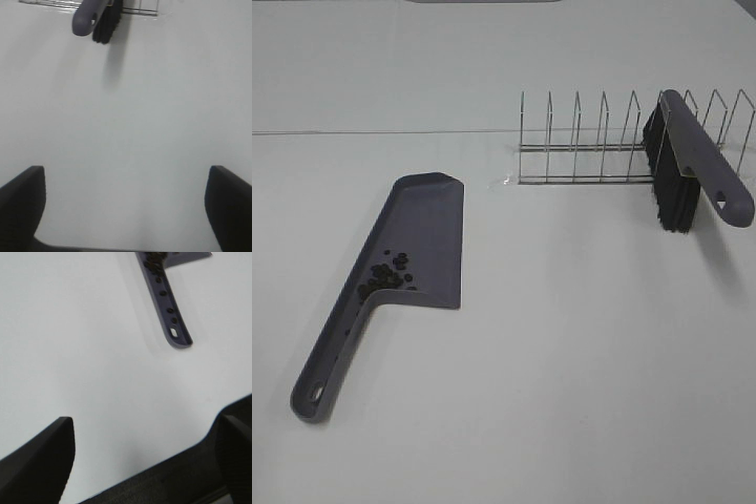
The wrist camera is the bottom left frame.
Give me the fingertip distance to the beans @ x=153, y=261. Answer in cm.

34.3 cm

